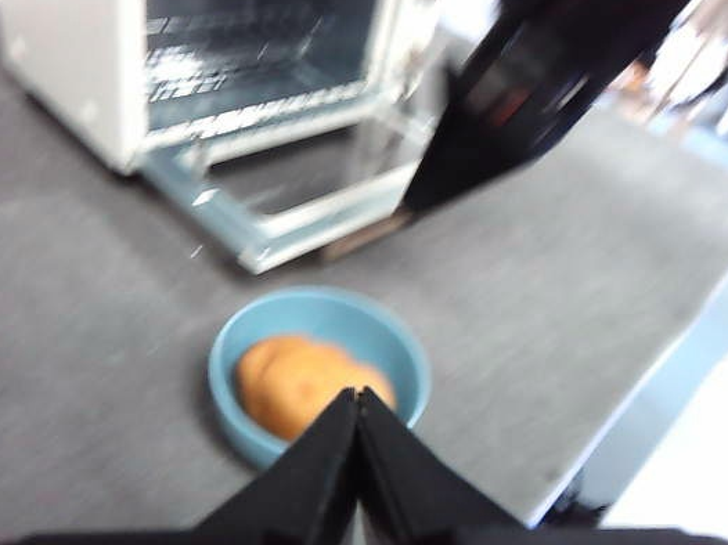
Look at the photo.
Question: Who's closer to the camera, the spot at column 31, row 531 or the spot at column 265, row 71?
1. the spot at column 31, row 531
2. the spot at column 265, row 71
Answer: 1.

Question: how far away is the spot at column 422, row 300 from the camera in this shot
1. 23.6 cm
2. 49.4 cm
3. 11.3 cm
Answer: 2.

Question: distance camera the potato @ column 307, row 385
1. 23.6 cm
2. 33.1 cm
Answer: 2.

Question: Estimate the camera's range to the spot at column 39, row 356.
1. 26.9 cm
2. 37.9 cm
Answer: 2.

Question: Distance, the spot at column 230, row 172 to the potato @ column 307, row 385?
1. 29.7 cm
2. 63.8 cm
Answer: 1.

Question: Tell me which of the spot at column 233, row 25 and the spot at column 541, row 401 sits nearer to the lens.
1. the spot at column 541, row 401
2. the spot at column 233, row 25
Answer: 1.

